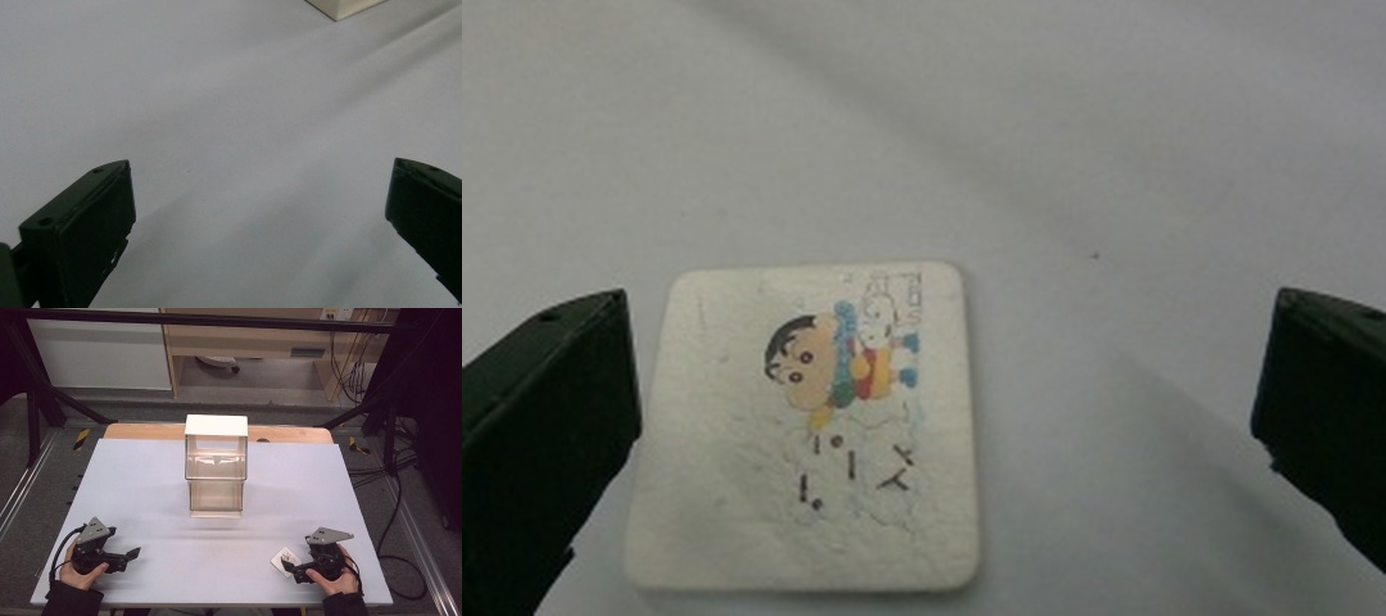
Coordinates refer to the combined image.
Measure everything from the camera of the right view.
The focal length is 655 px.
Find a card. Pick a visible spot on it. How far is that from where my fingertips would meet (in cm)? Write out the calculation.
Where the fingertips would meet: at (935, 305), depth ≈ 11.2 cm
Card: at (804, 427), depth ≈ 11.4 cm
Forward = object depth - fingertip depth = 11.4 - 11.2 = 0.2 cm
Right of the fingertips ≈ -2.2 cm
Down from the fingertips ≈ 2.2 cm
Total distance = √(forward² + right² + down²) = √(0.2² + (-2.2)² + 2.2²) = 3.1 cm
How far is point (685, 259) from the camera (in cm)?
13.8
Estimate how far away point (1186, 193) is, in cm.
13.6
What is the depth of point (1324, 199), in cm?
13.3
